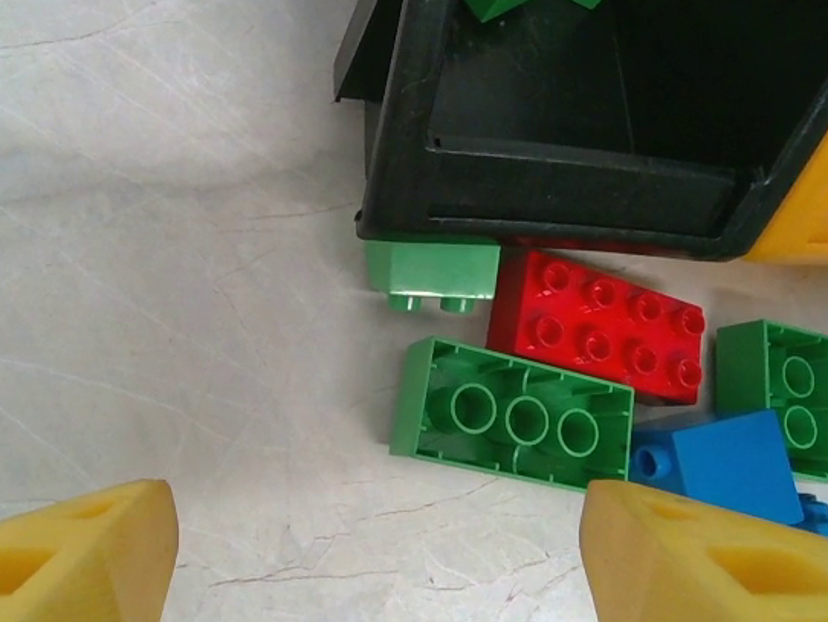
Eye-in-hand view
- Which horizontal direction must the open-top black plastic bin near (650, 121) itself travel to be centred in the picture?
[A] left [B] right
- [A] left
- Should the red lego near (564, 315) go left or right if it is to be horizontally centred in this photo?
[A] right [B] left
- [B] left
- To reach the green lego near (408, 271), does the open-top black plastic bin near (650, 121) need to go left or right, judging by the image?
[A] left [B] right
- [A] left
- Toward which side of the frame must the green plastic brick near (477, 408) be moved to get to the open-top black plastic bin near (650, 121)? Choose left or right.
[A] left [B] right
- [B] right
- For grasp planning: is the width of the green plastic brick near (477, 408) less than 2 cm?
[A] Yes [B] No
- [B] No
